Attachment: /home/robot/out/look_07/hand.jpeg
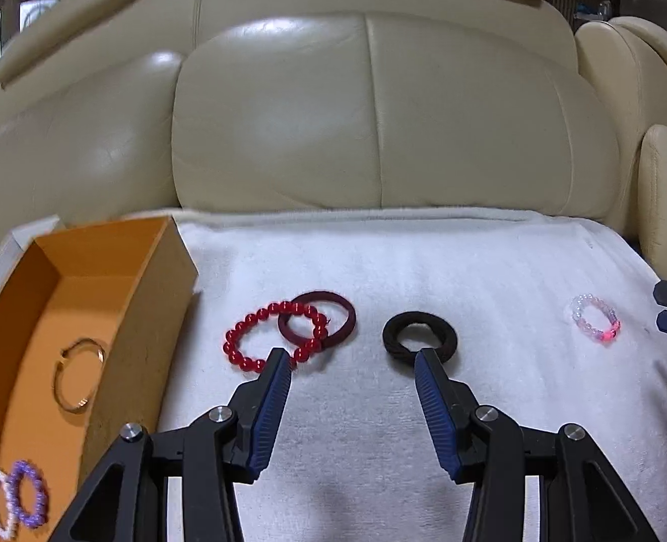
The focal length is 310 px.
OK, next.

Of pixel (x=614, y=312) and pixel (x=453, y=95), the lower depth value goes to pixel (x=614, y=312).
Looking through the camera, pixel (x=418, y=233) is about 296 mm away.
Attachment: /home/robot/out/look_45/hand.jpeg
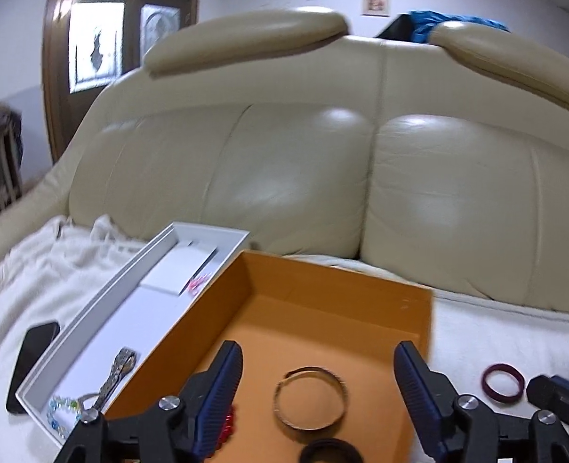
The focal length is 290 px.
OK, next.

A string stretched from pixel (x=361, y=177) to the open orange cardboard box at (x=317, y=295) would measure 213 mm.
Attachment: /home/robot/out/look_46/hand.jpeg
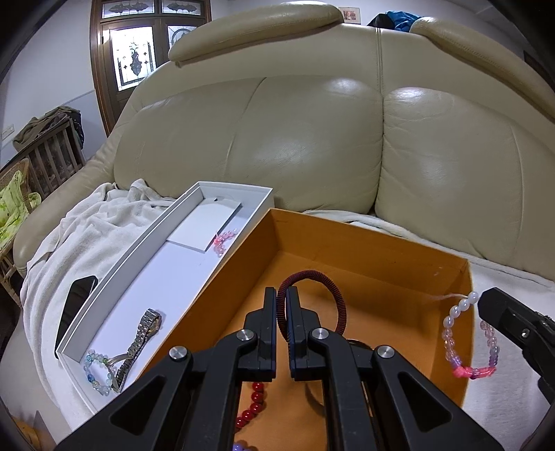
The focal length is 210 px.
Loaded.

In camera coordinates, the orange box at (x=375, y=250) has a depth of 182 mm.
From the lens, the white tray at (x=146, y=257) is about 254 mm away.
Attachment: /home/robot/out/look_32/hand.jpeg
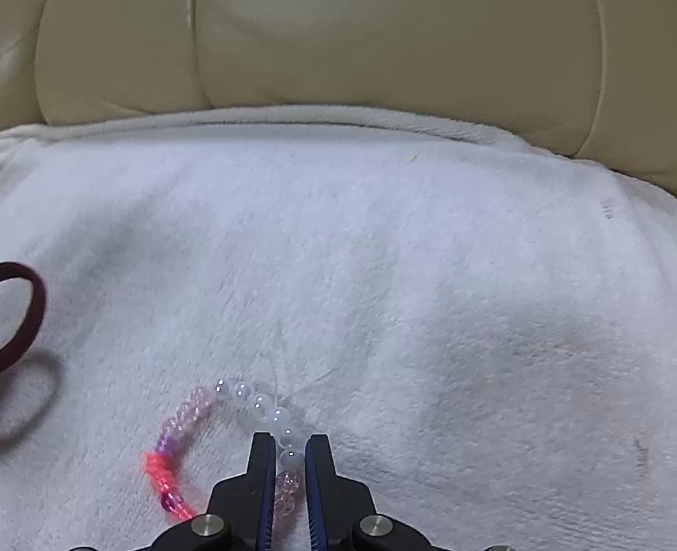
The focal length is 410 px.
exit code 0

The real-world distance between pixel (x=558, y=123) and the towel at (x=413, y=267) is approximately 172 mm.
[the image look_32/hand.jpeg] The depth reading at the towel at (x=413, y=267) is 170 mm.
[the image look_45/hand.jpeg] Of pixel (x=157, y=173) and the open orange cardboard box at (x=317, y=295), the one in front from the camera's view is the open orange cardboard box at (x=317, y=295).
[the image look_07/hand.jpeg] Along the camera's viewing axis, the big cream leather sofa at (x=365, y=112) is 286 mm out.
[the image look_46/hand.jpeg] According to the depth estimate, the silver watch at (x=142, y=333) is 174 mm from the camera.
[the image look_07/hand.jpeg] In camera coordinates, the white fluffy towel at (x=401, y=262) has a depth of 262 mm.
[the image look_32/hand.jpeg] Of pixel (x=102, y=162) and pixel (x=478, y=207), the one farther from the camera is pixel (x=102, y=162).
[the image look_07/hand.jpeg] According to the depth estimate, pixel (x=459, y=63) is 282 mm from the camera.
